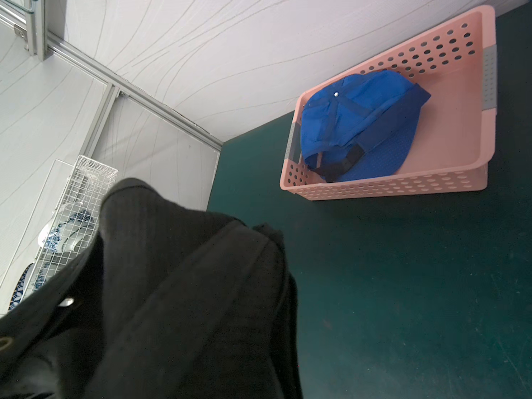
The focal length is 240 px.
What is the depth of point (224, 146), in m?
0.90
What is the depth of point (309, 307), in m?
0.44
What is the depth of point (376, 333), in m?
0.35
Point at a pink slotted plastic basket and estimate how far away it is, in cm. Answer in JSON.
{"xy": [448, 59], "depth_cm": 37.3}
